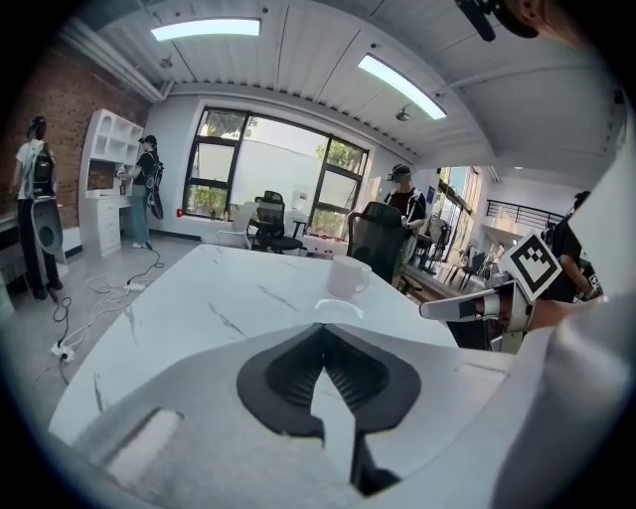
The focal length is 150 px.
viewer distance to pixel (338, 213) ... 325 cm
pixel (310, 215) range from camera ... 307 cm
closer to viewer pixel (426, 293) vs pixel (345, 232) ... Pixel (426, 293)
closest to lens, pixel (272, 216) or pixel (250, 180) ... Pixel (272, 216)
